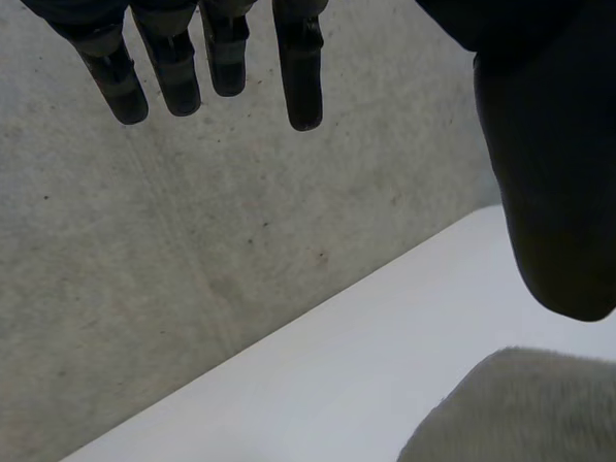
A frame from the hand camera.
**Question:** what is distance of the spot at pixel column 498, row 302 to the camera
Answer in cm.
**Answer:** 48.6 centimeters

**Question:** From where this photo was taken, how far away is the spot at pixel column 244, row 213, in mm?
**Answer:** 652 millimeters

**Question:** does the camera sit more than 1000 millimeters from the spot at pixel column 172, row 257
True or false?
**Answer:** False

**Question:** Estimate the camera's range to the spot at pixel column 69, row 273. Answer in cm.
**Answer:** 52.7 centimeters

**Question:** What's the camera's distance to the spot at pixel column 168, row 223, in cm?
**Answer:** 59.2 centimeters

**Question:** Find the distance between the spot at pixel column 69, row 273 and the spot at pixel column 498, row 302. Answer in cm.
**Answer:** 54.5 centimeters

